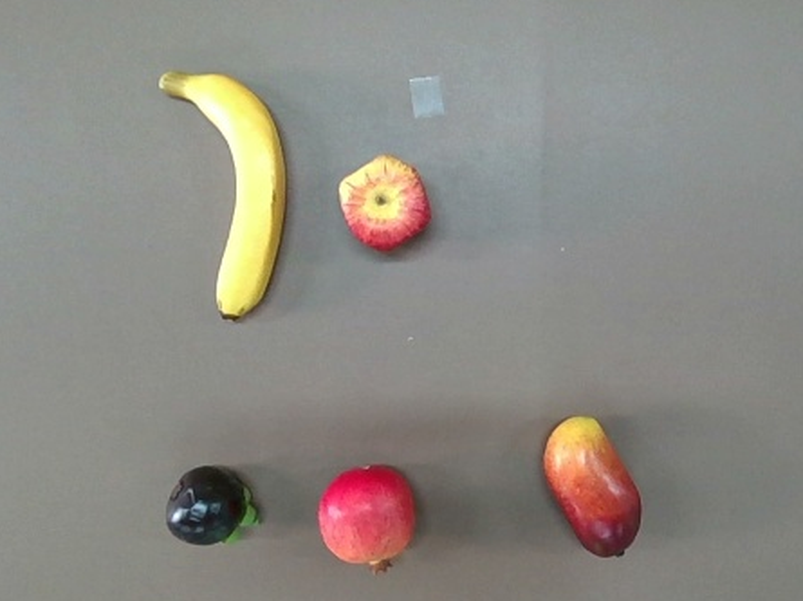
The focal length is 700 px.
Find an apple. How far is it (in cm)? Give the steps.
Location: (387, 210)
Endpoints: (363, 166), (407, 239)
Size in pixels = √((407 − 363)² + (239 − 166)²) = 85 px
True size ≈ 6.2 cm
Distance = focal length × true size / size in pixels = 700 × 6.2 / 85 = 51.1 cm
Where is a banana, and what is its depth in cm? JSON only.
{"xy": [230, 105], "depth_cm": 51.7}
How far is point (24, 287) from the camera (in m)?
0.565
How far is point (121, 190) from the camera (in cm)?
55.4
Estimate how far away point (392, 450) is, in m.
0.601
